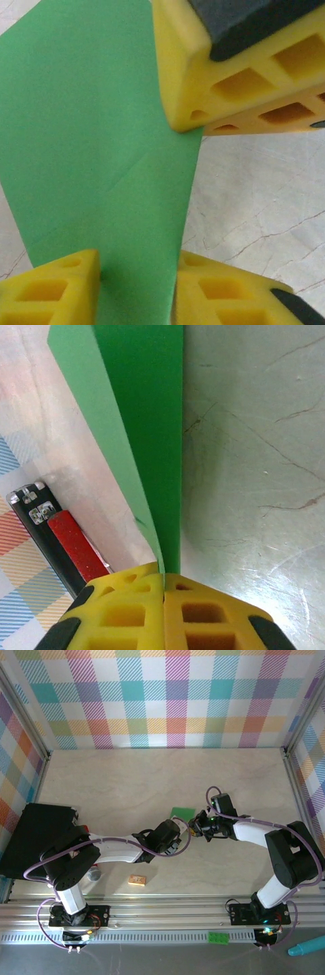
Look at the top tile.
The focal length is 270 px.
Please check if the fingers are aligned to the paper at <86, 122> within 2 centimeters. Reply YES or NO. NO
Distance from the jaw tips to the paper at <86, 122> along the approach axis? I'd say 3.8 centimeters.
